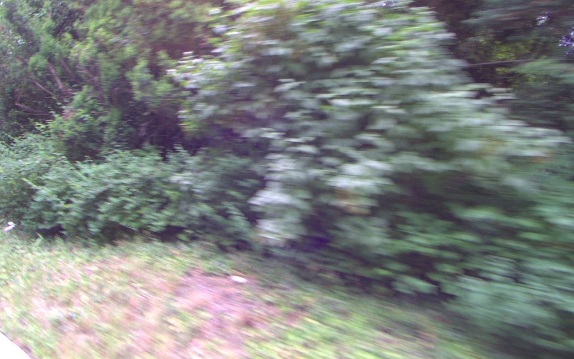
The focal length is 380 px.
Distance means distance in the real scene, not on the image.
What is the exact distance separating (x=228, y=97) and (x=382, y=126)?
147cm

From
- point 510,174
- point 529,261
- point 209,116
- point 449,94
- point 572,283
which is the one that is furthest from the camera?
point 209,116

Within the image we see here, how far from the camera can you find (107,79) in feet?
15.0

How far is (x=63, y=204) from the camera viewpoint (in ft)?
16.5

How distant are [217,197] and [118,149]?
5.97ft

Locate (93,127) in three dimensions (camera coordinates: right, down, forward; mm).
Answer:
(-2613, -675, 4949)

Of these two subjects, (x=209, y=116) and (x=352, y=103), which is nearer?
(x=352, y=103)

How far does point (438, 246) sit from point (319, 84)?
1.34 meters

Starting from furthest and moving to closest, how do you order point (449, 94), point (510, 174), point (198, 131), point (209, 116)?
point (198, 131), point (209, 116), point (449, 94), point (510, 174)

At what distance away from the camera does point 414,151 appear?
8.69 ft

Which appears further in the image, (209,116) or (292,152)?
(209,116)

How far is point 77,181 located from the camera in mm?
4506

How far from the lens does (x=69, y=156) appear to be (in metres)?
5.45

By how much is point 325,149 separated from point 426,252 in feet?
3.19

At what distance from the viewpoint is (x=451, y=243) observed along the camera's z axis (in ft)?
8.67

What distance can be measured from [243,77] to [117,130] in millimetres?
2562

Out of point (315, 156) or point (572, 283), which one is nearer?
point (572, 283)

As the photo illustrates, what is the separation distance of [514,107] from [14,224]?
22.8 ft

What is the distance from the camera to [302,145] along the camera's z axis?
9.06ft

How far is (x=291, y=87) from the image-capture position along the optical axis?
9.03ft

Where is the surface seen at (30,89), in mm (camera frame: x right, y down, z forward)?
(-3839, -1291, 5448)

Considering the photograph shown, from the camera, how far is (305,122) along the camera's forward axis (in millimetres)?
2782

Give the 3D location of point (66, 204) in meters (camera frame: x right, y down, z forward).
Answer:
(-3.06, 0.34, 5.05)
